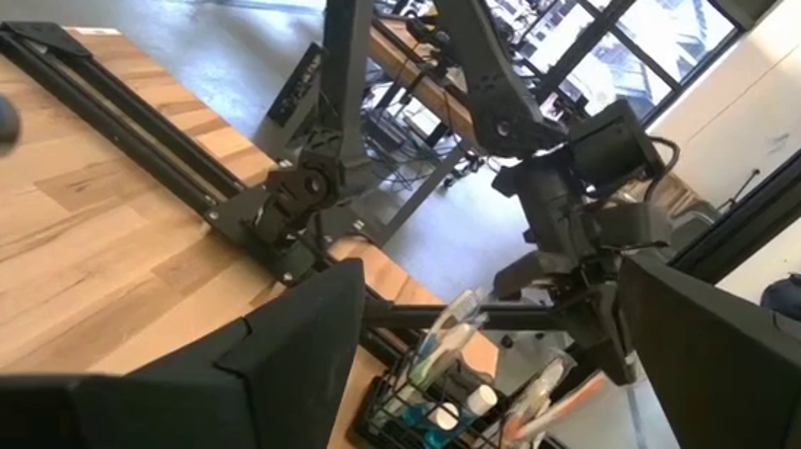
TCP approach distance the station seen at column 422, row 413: 25.1 centimeters
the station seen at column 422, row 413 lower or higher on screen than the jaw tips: lower
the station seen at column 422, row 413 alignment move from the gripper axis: left 4.2 centimeters, down 29.6 centimeters
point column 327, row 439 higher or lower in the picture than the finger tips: lower
